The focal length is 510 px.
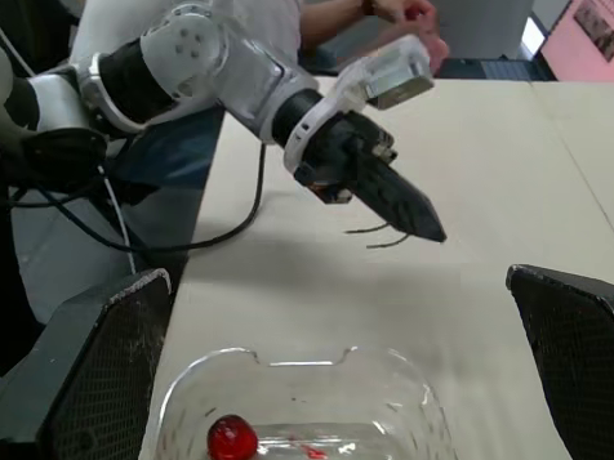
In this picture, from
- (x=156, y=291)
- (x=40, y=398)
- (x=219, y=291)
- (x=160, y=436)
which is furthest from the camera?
(x=219, y=291)

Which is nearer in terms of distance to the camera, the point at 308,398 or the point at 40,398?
the point at 40,398

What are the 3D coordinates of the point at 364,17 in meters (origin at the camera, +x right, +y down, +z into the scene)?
(0.100, -0.374, 0.902)

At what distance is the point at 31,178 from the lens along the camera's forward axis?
0.386m

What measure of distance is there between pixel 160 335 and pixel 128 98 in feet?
1.022

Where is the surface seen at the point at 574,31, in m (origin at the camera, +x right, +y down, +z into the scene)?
(0.524, -0.389, 1.008)

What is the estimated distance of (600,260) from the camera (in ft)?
1.469

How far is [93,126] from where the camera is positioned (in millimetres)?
374

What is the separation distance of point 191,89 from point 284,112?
0.071 m

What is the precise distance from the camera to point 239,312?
395 mm

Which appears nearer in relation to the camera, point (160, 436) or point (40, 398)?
point (40, 398)

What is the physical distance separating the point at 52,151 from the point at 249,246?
0.571ft

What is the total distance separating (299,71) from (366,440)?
257 mm

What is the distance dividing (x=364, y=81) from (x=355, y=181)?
0.064m

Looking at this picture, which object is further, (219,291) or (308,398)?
(219,291)

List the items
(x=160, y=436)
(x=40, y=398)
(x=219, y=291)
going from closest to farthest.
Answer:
(x=40, y=398)
(x=160, y=436)
(x=219, y=291)

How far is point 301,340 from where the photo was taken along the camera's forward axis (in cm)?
37.6

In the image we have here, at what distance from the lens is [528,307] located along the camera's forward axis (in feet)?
0.321

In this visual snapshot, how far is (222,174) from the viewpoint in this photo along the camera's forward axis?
52.8cm

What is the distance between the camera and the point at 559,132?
59.5cm

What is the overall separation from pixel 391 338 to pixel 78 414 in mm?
337

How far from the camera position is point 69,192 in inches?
15.93

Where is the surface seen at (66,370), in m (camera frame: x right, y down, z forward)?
(-0.030, 0.017, 0.061)
